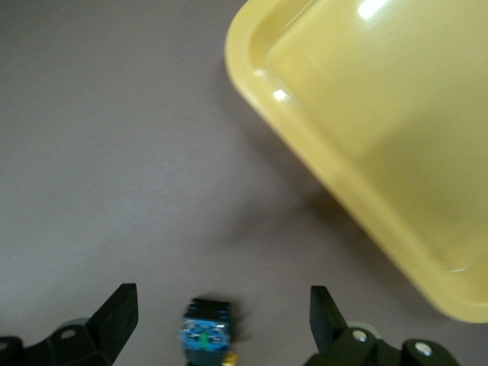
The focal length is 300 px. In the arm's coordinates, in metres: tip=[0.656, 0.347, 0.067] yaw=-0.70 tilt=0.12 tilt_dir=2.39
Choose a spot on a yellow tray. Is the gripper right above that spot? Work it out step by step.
Yellow tray: pixel (371, 87)
Spot straight below the gripper: (242, 248)
Error right in the picture: about 0.095 m
Error up in the picture: about 0.122 m
Picture right, in the arm's axes = (cos(yaw), sin(yaw)) = (cos(-0.70), sin(-0.70)) = (0.765, -0.644)
Picture up, in the arm's axes = (-sin(yaw), cos(yaw)) = (0.644, 0.765)
Move = error right * picture right + error up * picture up = 0.095 * (0.765, -0.644) + 0.122 * (0.644, 0.765) = (0.151, 0.032) m
Goal = tip + move = (0.656, 0.347) + (0.151, 0.032) = (0.807, 0.379) m
Distance to move = sqrt(0.151^2 + 0.032^2) = 0.154 m
Lined up (within 0.02 m)? 0.154 >= 0.02, so no
